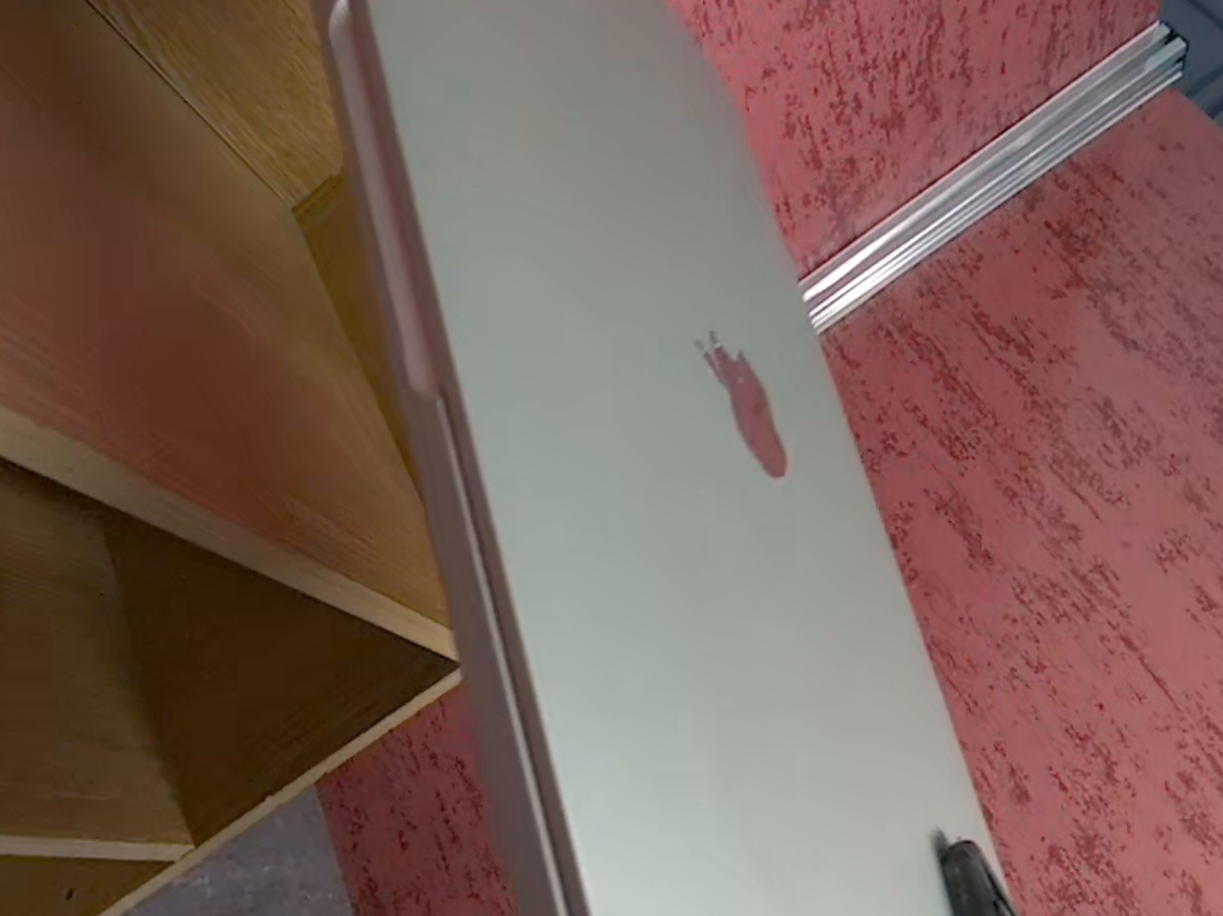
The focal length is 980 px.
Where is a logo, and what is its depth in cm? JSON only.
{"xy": [731, 365], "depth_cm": 21.5}
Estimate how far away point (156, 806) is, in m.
0.408
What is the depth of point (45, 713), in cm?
38.0
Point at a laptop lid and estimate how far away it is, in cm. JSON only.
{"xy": [721, 752], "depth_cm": 14.0}
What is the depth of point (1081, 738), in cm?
72.0
